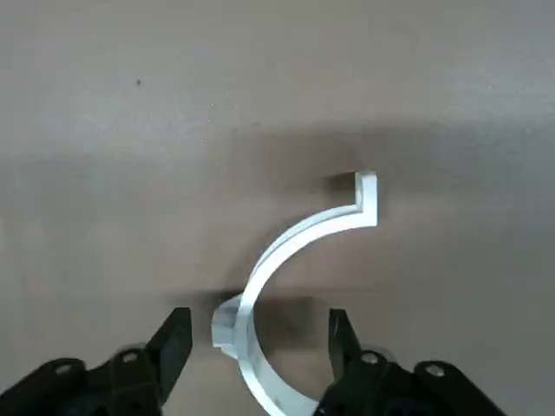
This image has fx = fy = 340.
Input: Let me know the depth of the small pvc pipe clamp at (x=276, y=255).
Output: About 13.9 cm
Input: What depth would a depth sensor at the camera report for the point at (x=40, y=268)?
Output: About 16.9 cm
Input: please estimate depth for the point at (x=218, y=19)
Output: About 14.3 cm
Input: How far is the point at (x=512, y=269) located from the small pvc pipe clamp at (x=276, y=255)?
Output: About 11.4 cm
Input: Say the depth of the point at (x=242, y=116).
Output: About 15.0 cm
